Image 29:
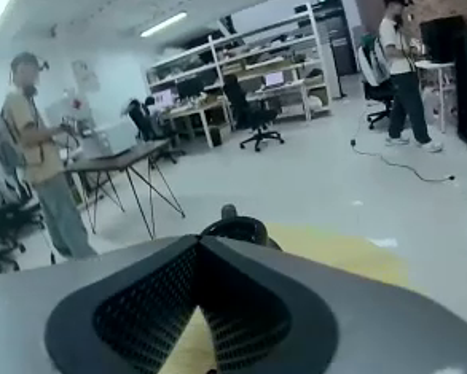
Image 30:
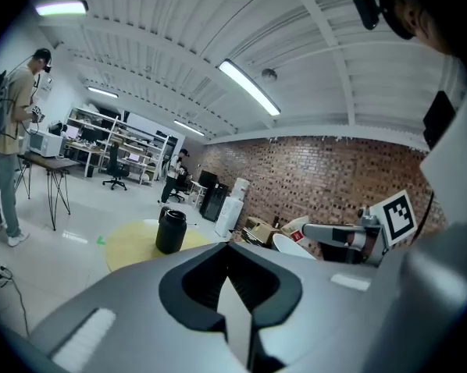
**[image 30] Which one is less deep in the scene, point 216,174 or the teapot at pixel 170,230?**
The teapot at pixel 170,230 is closer to the camera.

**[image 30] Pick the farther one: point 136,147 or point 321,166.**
That's point 136,147.

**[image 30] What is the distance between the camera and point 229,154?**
3.61 m.

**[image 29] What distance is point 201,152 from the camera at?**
It's 4.01 m away.

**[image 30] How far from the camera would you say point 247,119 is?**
Maybe 3.02 m.

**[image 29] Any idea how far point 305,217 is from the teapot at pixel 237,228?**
That's roughly 1.63 m.

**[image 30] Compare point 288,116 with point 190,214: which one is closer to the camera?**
Should be point 288,116.

